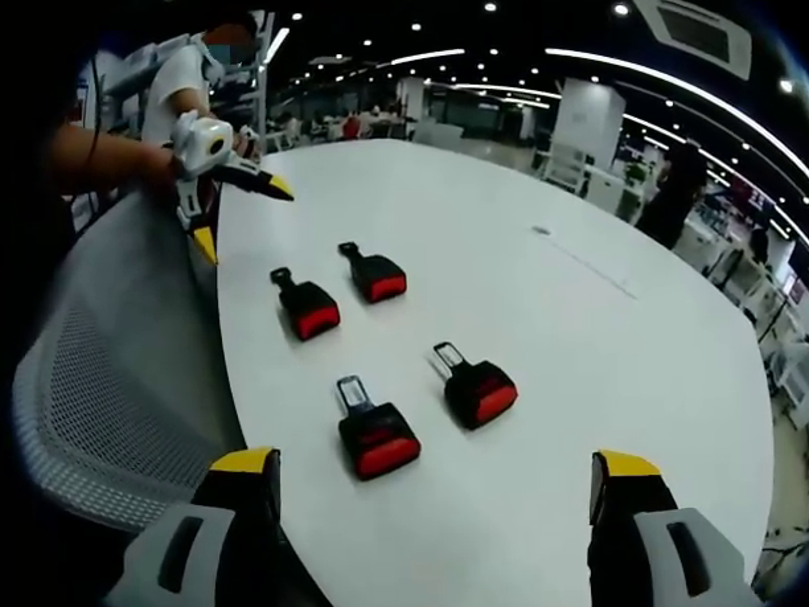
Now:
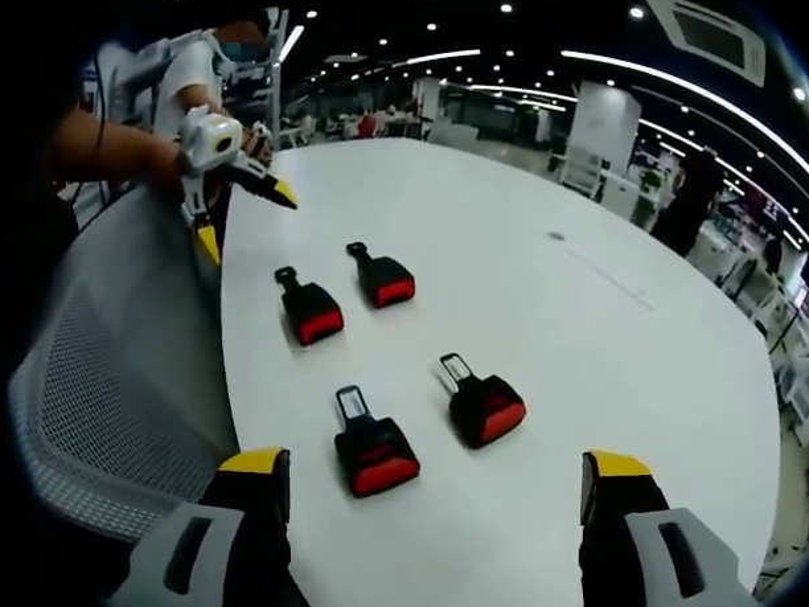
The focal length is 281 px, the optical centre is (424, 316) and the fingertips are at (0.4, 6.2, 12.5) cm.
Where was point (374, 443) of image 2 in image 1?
[376, 427]
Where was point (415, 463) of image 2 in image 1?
[416, 444]
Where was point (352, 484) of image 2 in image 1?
[356, 467]
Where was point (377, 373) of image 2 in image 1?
[374, 363]
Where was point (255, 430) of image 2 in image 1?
[258, 422]
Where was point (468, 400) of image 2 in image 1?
[462, 384]
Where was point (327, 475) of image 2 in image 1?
[332, 459]
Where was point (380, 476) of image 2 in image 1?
[383, 458]
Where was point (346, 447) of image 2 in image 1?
[350, 433]
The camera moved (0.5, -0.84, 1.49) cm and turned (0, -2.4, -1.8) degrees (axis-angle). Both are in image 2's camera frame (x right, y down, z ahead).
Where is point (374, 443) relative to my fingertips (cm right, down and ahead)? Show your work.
In image 1: (376, 427)
Lens distortion: too large to triangulate
Depth by eye ≈ 17.6 cm
Right of the camera ≈ -3.4 cm
Down from the camera ≈ 8.6 cm
From the fingertips = (right, down, depth) - fingertips = (-3.4, 8.6, 17.6) - (0.4, 6.2, 12.5) = (-3.8, 2.4, 5.1) cm
Between the fingers? no
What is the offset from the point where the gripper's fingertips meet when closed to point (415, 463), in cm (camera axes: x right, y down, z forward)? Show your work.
In image 1: (416, 444)
Lens distortion: too large to triangulate
Depth by eye ≈ 17.5 cm
Right of the camera ≈ -0.6 cm
Down from the camera ≈ 10.1 cm
From the fingertips = (right, down, depth) - fingertips = (-0.6, 10.1, 17.5) - (0.4, 6.2, 12.5) = (-1.0, 3.9, 5.0) cm
Between the fingers? no
